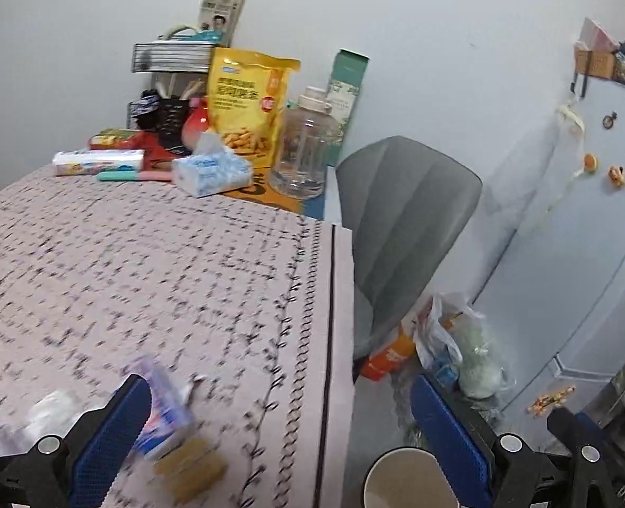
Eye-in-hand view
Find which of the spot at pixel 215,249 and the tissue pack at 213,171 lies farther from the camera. the tissue pack at 213,171
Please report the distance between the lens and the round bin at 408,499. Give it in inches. ~24.2in
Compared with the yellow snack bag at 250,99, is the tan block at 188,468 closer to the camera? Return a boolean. true
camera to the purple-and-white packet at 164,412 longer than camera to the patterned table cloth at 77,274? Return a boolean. false
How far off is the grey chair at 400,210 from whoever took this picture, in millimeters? ~907mm
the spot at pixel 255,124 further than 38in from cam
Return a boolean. false
